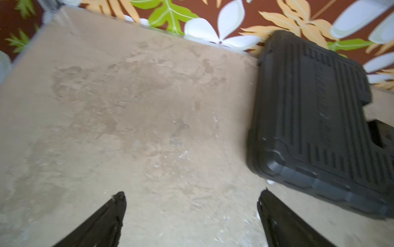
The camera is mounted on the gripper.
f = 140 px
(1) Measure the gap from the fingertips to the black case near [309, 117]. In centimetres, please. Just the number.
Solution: 30
